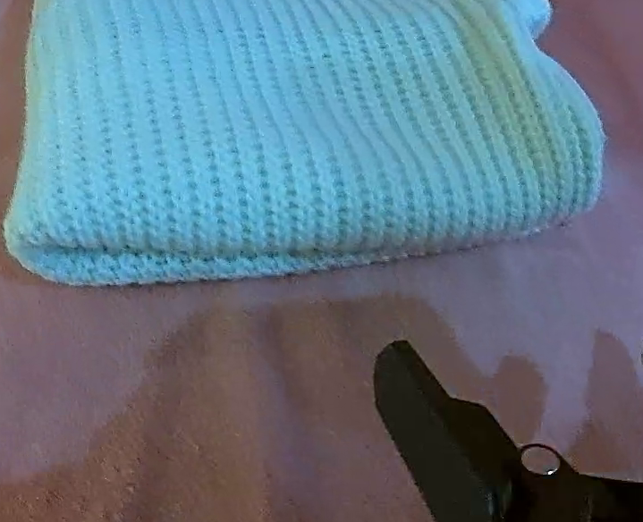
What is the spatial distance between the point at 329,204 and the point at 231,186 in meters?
0.031

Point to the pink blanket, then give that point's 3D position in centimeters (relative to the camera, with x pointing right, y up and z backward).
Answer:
(216, 509), at (-2.5, -6.8, -13.8)

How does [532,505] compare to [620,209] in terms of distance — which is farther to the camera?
[620,209]

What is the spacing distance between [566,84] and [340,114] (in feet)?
0.317

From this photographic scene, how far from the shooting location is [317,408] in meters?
0.162

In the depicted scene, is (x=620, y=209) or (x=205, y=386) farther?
(x=620, y=209)

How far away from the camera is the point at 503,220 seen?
195 millimetres

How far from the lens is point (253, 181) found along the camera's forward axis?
163mm

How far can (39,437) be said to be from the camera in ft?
0.452

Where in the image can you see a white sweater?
(261, 97)

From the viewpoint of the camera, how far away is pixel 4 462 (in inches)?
5.10

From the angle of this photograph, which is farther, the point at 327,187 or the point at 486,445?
the point at 327,187

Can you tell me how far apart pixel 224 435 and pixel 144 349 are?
0.038 meters

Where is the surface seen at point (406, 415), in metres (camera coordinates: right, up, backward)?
(0.018, -0.030, -0.106)

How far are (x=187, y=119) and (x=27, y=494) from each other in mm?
123

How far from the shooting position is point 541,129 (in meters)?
0.192

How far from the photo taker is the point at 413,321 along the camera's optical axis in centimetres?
18.9

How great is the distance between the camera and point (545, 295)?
0.207m

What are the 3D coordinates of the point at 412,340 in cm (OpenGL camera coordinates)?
(3.2, -2.7, -18.4)
